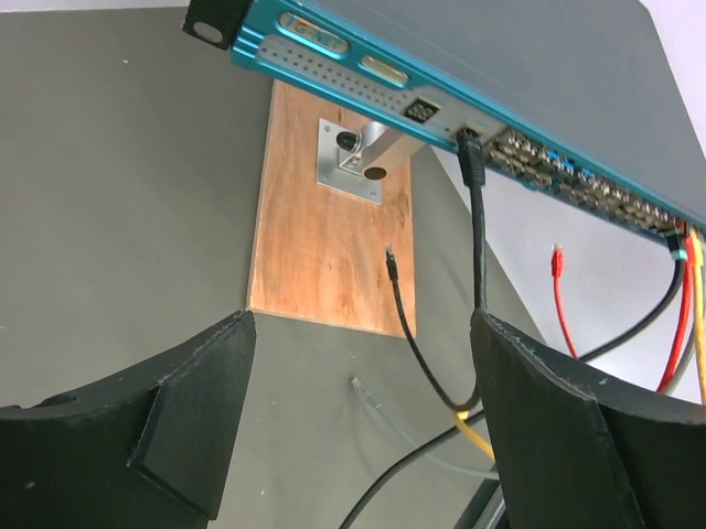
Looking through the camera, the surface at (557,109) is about 26.2 centimetres away.
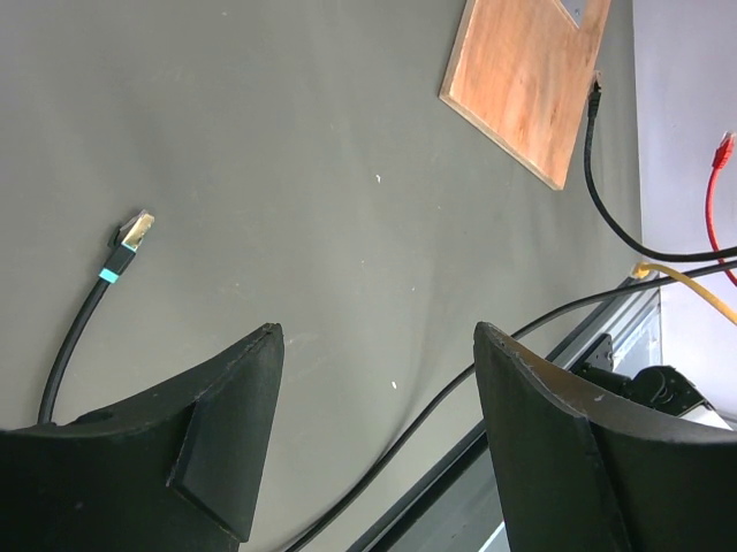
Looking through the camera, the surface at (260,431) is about 12.2 centimetres away.
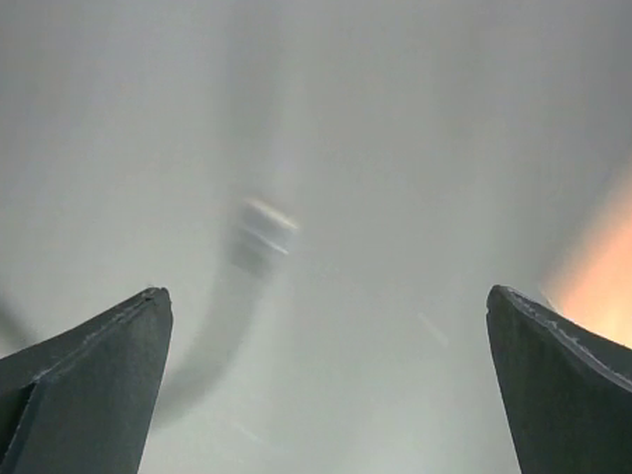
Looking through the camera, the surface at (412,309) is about 41.5 centimetres away.
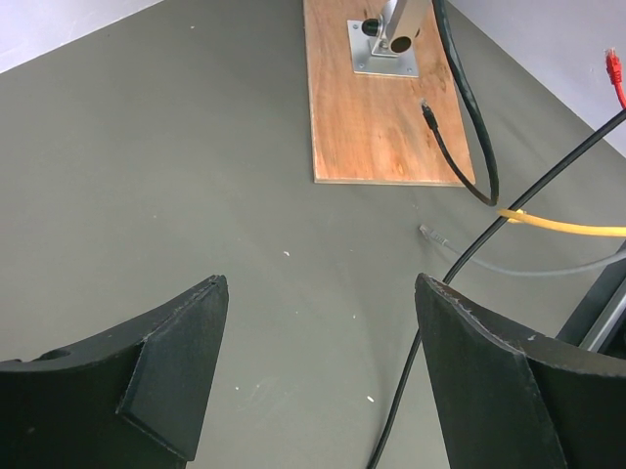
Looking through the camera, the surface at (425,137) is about 53.3 centimetres away.
